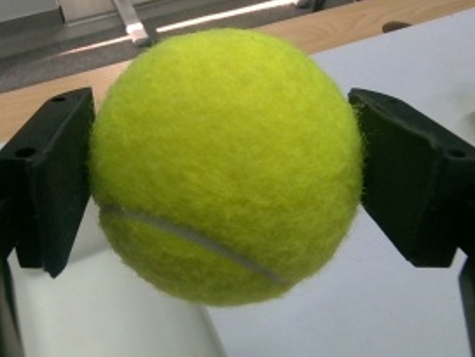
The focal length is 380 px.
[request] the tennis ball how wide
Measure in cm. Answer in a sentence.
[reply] The real-world width of the tennis ball is close to 6.7 cm.
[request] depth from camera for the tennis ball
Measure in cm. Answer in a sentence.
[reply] From the viewpoint of this photo, the tennis ball is 7.9 cm away.
